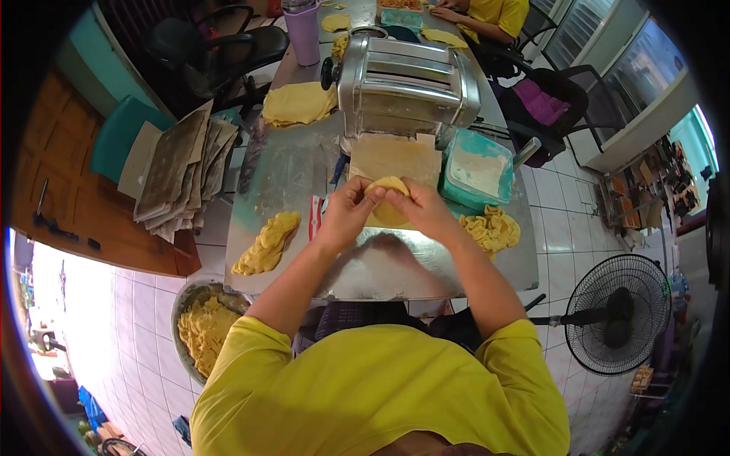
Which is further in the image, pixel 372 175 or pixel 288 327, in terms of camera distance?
pixel 372 175

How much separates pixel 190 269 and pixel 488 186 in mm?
1406

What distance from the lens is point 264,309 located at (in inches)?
11.89

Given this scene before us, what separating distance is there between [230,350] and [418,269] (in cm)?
34.9

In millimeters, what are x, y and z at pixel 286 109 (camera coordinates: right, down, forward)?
(-198, -292, 484)

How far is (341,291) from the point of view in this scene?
41.9cm

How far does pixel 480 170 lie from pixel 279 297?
1.586ft

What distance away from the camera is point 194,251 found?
1.018m

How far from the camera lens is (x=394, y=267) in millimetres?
439

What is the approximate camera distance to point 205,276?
59.0 centimetres

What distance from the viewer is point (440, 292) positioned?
16.81 inches

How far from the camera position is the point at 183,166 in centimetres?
53.9

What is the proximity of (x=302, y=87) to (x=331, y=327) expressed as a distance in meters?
0.584

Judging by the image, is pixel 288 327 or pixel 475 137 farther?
pixel 475 137

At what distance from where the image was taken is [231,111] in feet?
2.483

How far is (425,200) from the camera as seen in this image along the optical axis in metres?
0.303

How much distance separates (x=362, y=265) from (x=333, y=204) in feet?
0.540

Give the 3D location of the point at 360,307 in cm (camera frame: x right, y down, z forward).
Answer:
(-1.8, 16.9, 49.4)

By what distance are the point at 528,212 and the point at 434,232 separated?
35.7 cm

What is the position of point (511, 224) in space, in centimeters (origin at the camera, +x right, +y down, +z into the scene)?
(32.1, -1.2, 45.5)
